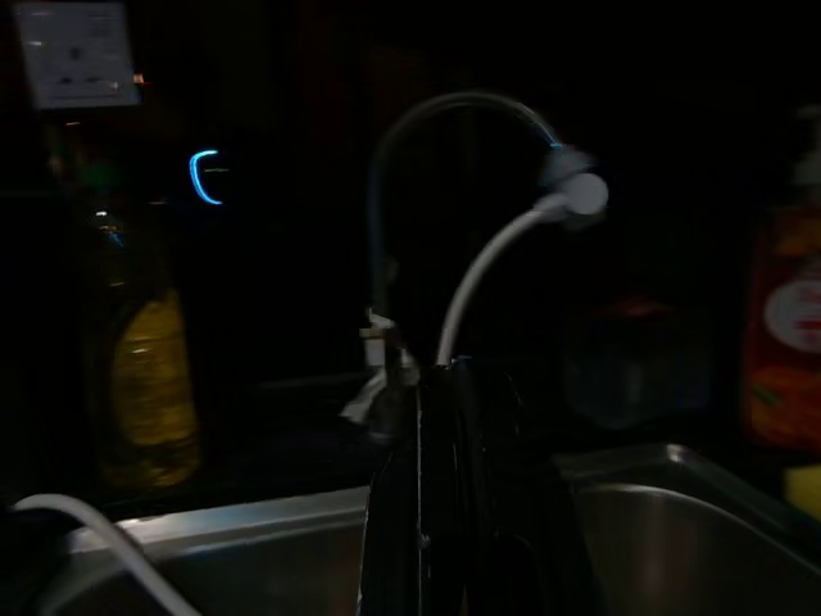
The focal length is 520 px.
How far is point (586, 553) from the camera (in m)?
0.063
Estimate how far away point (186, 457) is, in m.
0.434
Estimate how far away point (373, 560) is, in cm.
6.3
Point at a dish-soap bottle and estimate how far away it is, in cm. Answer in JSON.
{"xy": [137, 385], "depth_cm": 42.9}
